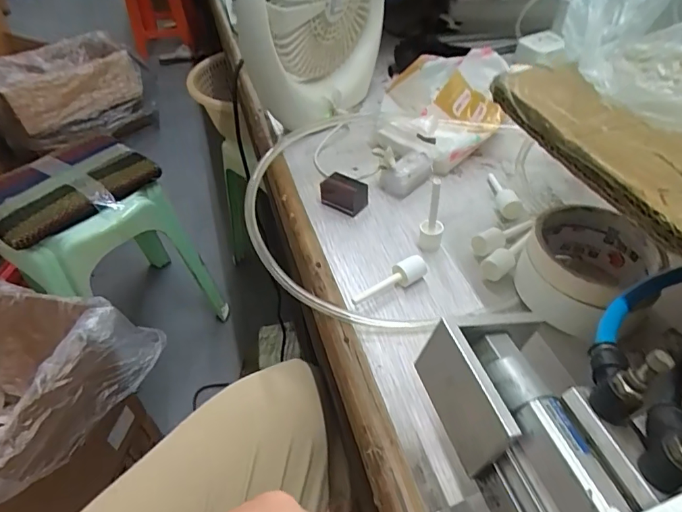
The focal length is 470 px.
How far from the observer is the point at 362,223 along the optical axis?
417mm

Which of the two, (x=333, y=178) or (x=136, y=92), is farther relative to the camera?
(x=136, y=92)

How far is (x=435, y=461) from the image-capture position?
266 mm

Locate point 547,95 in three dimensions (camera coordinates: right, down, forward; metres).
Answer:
(0.125, -0.097, 0.281)

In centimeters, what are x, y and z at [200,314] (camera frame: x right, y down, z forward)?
(-40.8, 17.0, 135.9)

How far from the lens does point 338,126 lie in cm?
51.1

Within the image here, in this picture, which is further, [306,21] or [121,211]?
[121,211]

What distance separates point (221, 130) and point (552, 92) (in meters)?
0.91

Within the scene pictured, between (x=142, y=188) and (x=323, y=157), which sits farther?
(x=142, y=188)

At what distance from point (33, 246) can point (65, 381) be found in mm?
363

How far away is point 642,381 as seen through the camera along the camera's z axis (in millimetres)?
170

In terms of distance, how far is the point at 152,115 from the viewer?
1.86 metres

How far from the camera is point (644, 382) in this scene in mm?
170

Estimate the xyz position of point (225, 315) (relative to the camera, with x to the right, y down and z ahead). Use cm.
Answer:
(-31.1, 15.9, 125.6)

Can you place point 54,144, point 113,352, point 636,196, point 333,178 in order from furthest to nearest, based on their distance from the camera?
1. point 54,144
2. point 113,352
3. point 333,178
4. point 636,196

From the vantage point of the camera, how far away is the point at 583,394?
0.18 m

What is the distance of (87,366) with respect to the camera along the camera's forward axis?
0.64 meters

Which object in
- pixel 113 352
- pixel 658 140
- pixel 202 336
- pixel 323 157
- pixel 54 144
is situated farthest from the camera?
pixel 54 144

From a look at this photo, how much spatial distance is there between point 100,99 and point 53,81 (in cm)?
16.6

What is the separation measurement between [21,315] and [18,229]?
0.21m

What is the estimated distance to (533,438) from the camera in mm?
181

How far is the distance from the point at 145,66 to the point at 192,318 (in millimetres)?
1174

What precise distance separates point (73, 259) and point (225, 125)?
0.42 metres
